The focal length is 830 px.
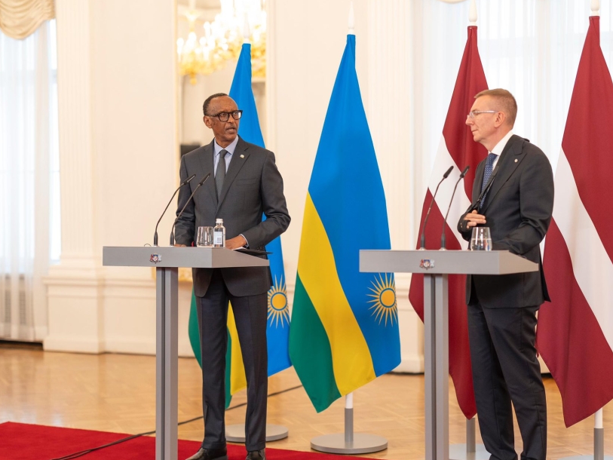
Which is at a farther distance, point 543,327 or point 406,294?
point 406,294

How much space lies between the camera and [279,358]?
4877 mm

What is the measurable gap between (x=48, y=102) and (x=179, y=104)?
148 cm

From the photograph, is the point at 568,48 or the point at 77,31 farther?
the point at 77,31

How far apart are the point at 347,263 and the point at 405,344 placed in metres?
2.45

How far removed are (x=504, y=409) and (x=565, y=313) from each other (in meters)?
0.69

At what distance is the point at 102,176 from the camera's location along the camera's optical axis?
317 inches

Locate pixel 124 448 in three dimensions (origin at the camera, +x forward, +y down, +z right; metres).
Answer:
(4.34, 1.13, -0.94)

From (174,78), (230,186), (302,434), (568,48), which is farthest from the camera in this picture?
(174,78)

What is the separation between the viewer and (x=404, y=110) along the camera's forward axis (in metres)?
6.78

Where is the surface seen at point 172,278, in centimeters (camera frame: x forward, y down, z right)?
(343, 20, -55)

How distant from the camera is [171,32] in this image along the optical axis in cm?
774

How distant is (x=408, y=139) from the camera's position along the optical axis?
6771mm

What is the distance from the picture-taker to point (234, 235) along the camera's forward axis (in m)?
3.83

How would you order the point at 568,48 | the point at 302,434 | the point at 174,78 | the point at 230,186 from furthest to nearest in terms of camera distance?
the point at 174,78, the point at 568,48, the point at 302,434, the point at 230,186

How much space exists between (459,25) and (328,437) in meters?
3.79

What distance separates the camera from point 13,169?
27.6ft

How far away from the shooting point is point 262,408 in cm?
385

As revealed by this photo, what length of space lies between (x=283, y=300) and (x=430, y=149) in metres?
2.55

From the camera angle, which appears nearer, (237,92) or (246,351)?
(246,351)

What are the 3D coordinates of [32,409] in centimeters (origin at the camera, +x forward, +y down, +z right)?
(546, 117, -178)

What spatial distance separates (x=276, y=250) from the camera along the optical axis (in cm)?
504

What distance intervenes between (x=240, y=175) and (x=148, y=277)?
4.19 m
